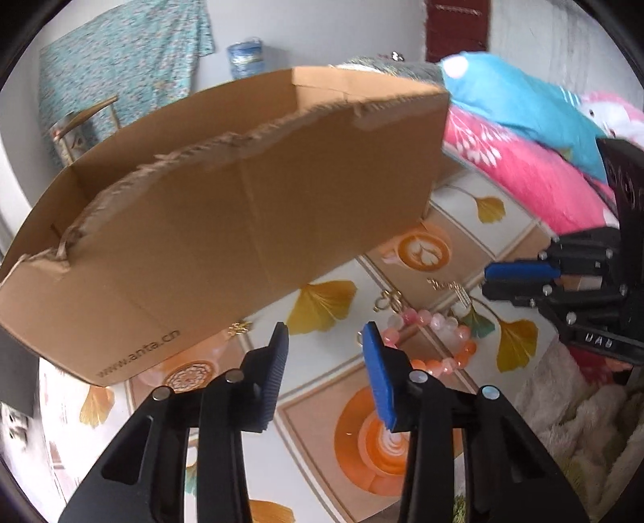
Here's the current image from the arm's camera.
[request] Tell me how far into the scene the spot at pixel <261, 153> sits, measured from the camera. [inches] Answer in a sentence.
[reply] From the lens, the spot at pixel <261, 153> is about 3.3 inches away.
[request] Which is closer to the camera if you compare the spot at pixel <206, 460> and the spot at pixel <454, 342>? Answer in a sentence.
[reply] Comparing the spot at pixel <206, 460> and the spot at pixel <454, 342>, the smaller distance from the camera belongs to the spot at pixel <206, 460>.
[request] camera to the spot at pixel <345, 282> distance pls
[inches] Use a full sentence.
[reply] The camera's distance to the spot at pixel <345, 282> comes out to 6.4 inches.
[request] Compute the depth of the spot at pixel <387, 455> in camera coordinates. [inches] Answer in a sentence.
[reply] The spot at pixel <387, 455> lies at roughly 3.7 inches from the camera.
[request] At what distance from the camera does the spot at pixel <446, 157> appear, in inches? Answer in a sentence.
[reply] The z-distance from the camera to the spot at pixel <446, 157> is 10.0 inches.
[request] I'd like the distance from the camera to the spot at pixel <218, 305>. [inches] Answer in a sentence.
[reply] In this image, the depth of the spot at pixel <218, 305> is roughly 5.0 inches.
